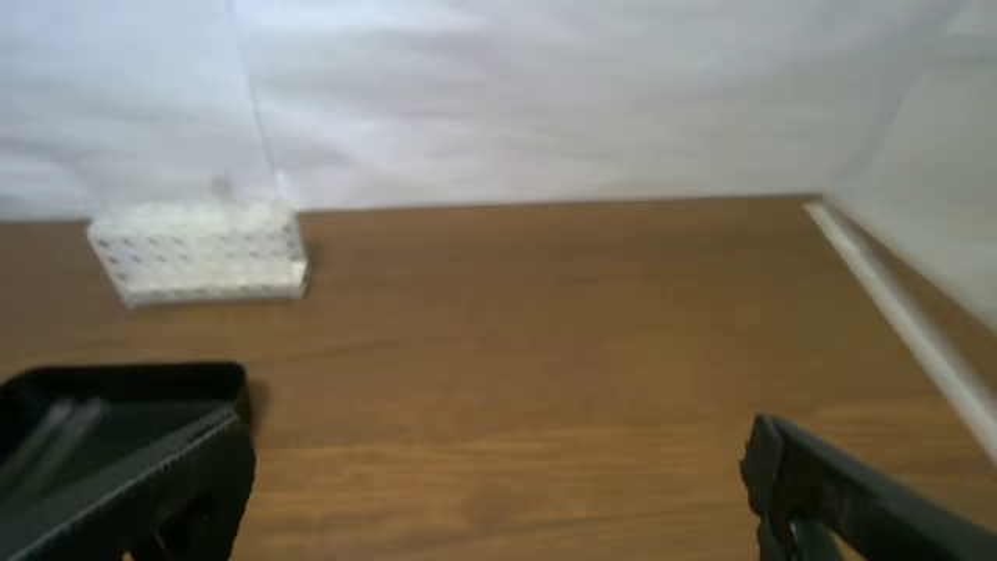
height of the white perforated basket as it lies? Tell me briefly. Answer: The white perforated basket rises 9.1 cm from the table.
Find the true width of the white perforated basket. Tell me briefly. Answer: The breadth of the white perforated basket is about 9.9 cm.
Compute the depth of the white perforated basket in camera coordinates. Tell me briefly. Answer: The depth of the white perforated basket is 49.1 cm.
